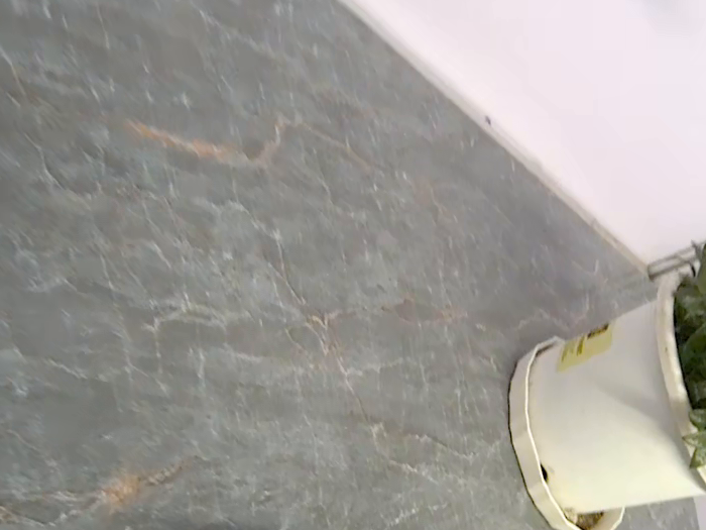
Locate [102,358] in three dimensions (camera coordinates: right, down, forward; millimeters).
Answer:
(-104, 41, 314)

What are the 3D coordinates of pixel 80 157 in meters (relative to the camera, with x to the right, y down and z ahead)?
(-0.119, -0.041, 0.347)

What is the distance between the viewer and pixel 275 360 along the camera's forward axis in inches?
14.88

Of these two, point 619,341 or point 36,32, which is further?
point 619,341

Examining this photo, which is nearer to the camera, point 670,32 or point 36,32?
point 36,32

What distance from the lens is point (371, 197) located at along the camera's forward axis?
1.616 feet

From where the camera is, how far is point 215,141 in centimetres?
41.0

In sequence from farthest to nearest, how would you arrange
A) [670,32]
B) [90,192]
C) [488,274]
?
[670,32] > [488,274] > [90,192]

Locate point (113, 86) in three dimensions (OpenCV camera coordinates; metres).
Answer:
(-0.111, -0.077, 0.377)

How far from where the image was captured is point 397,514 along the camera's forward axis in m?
0.40

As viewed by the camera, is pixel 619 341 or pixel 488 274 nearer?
pixel 619 341

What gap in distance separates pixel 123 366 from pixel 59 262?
0.05 m

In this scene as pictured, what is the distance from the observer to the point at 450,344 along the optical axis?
0.49m

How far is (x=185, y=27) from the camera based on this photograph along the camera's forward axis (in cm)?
42.6

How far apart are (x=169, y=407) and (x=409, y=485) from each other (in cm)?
16.0

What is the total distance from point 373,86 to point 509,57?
17.0cm

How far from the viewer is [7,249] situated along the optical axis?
307 mm

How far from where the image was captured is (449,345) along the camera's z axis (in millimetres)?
495

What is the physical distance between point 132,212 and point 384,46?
0.29 m

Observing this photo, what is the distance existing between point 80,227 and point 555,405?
333mm

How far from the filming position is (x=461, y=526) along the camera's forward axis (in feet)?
1.41

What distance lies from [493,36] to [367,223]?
9.67 inches

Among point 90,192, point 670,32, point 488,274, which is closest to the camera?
point 90,192
